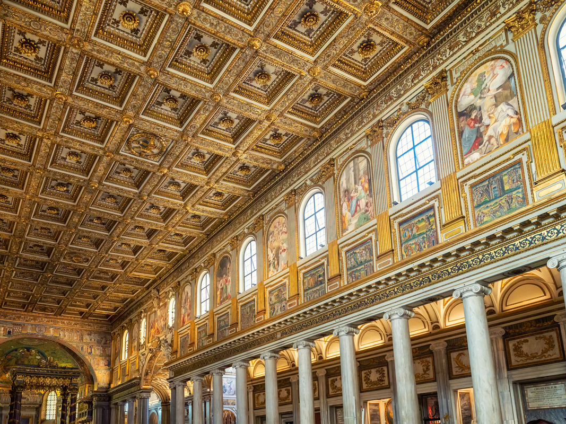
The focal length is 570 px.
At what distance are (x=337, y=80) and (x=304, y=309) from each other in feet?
23.4

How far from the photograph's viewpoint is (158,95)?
16905mm

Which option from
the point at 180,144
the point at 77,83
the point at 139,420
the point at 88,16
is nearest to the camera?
the point at 88,16

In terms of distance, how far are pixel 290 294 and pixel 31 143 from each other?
10233mm

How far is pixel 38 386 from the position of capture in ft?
122

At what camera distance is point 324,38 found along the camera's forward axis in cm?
1476

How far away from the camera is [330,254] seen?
17.6 m

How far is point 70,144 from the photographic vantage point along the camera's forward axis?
18.8m

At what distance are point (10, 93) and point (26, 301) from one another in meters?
22.7

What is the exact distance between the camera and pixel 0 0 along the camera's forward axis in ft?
42.1

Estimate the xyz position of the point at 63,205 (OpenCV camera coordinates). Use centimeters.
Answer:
(-906, -25, 2323)

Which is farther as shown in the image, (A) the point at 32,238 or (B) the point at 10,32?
(A) the point at 32,238

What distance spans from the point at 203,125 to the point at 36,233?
1287 centimetres

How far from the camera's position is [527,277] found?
15716mm

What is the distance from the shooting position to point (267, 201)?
22.4m

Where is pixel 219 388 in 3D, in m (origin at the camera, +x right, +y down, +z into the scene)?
(-2.61, 7.32, 23.43)

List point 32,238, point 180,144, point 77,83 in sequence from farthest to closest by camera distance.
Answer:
point 32,238
point 180,144
point 77,83

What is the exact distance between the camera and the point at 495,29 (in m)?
13.3

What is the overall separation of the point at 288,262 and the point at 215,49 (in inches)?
317

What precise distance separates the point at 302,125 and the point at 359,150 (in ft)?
7.34

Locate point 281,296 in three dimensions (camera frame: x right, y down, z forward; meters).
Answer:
(-0.06, 2.99, 20.02)

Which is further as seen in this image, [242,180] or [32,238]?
[32,238]
